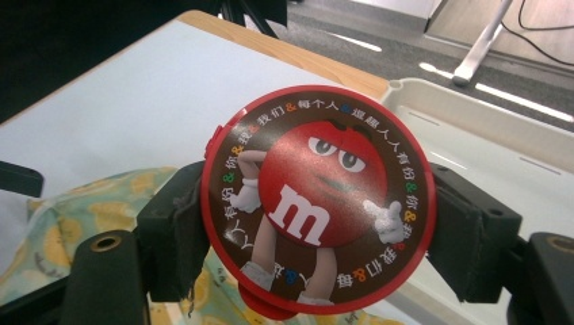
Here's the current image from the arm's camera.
**how far is it point (91,266) to point (207,33)
Measure in centimetres.**
48.1

**How far does point (91,266) lie from the point of view of this shot? Measure in centimetres.**
5.6

**How far into the scene is the cartoon lid at (318,203), counting from the camera? Measure in centimetres.**
7.8

